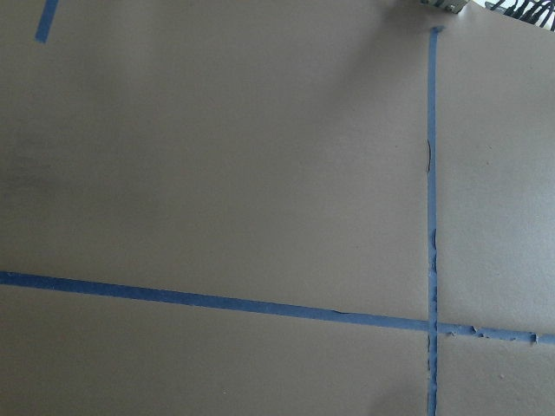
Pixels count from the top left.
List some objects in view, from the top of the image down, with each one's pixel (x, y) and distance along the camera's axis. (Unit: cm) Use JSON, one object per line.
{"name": "blue tape", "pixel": [51, 13], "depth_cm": 36.5}
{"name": "blue tape", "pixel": [7, 278], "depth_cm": 31.0}
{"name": "blue tape", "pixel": [453, 329], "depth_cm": 40.2}

